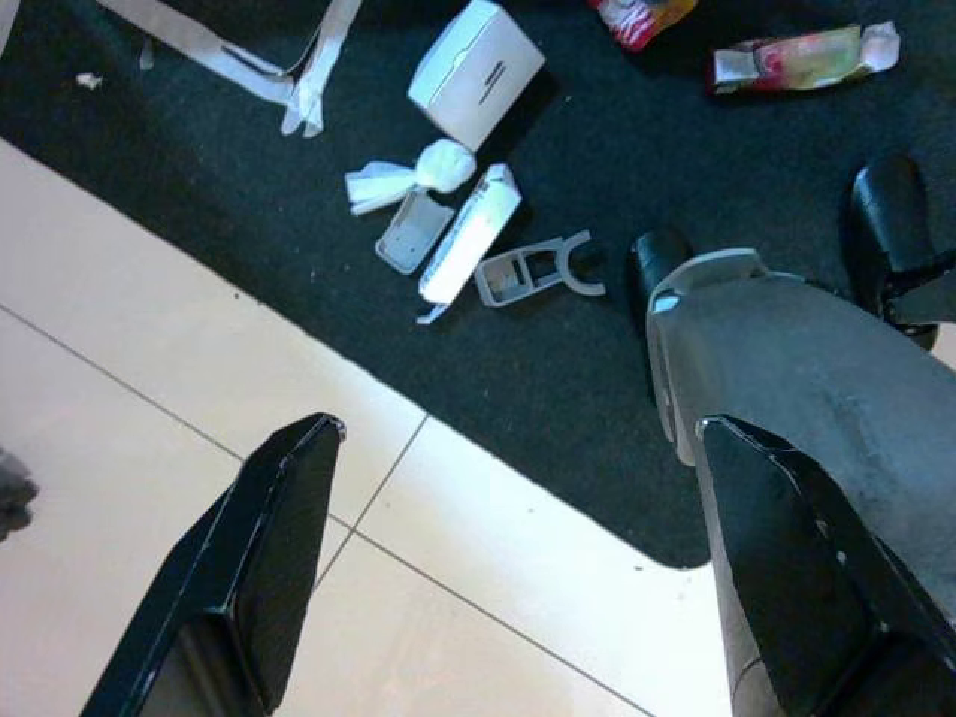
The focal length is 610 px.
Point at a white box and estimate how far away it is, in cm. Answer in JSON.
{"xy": [475, 63], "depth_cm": 51.0}
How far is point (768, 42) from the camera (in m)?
0.53
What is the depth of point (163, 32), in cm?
59.4
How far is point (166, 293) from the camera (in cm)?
66.3
